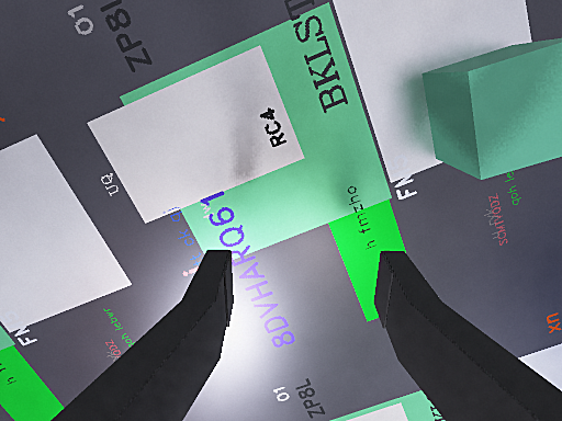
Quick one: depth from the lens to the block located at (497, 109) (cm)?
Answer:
12.8 centimetres
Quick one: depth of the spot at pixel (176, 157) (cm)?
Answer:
17.0 centimetres
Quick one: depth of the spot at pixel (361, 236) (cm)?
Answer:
18.6 centimetres
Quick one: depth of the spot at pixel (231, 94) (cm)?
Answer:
16.1 centimetres
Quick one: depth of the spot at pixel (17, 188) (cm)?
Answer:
17.2 centimetres
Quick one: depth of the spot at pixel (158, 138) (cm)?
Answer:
16.7 centimetres
